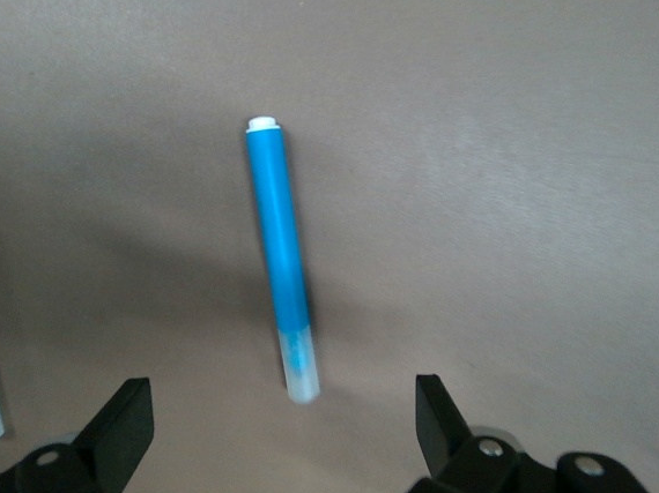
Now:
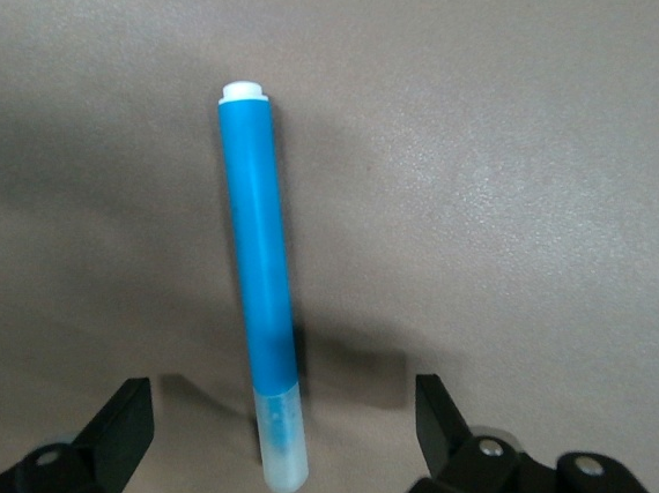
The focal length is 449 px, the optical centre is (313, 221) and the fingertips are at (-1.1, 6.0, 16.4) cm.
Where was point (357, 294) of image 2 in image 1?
[350, 262]
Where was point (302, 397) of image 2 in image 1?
[313, 337]
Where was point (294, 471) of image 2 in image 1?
[308, 388]
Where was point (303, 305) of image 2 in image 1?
[310, 271]
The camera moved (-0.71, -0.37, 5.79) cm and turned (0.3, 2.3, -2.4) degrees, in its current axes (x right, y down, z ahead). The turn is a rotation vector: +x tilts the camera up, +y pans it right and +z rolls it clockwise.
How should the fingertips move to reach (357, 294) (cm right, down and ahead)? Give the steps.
Match in image 1: (350, 262)
Lens distortion: small
Corrected for the turn = (350, 262) rotated by (-0.3, -2.3, 2.4) degrees = (330, 265)
Shift in y = 265 - 294 = -29 px
Pixels from centre = 265 - 221 = 44 px
Depth = (focal length * move down - pixels from centre * move ahead) / shift = (449 * (-0.37) - 44 * 5.79) / (-29) = (-166.13 - 254.76) / (-29) = -420.89 / (-29) = 14.5 cm
Right of the camera = (x - centre x) * depth / focal length = (357 - 313) * 14.5 / 449 = 1.4 cm
Down from the camera = (y - centre y) * depth / focal length = (294 - 221) * 14.5 / 449 = 2.4 cm
From the fingertips = (right, down, depth) - fingertips = (1.4, 2.4, 14.5) - (-1.1, 6.0, 16.4) = (2.5, -3.6, -1.9) cm
Between the fingers? no
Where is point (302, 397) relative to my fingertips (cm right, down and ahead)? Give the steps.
Match in image 1: (313, 337)
Lens distortion: small
Corrected for the turn = (313, 337) rotated by (-0.3, -2.3, 2.4) degrees = (290, 339)
Shift in y = 339 - 397 = -58 px
Pixels from centre = 339 - 221 = 118 px
Depth = (focal length * move down - pixels from centre * move ahead) / shift = (449 * (-0.37) - 118 * 5.79) / (-58) = (-166.13 - 683.22) / (-58) = -849.35 / (-58) = 14.6 cm
Right of the camera = (x - centre x) * depth / focal length = (302 - 313) * 14.6 / 449 = -0.4 cm
Down from the camera = (y - centre y) * depth / focal length = (397 - 221) * 14.6 / 449 = 5.7 cm
From the fingertips = (right, down, depth) - fingertips = (-0.4, 5.7, 14.6) - (-1.1, 6.0, 16.4) = (0.7, -0.3, -1.8) cm
Between the fingers? yes
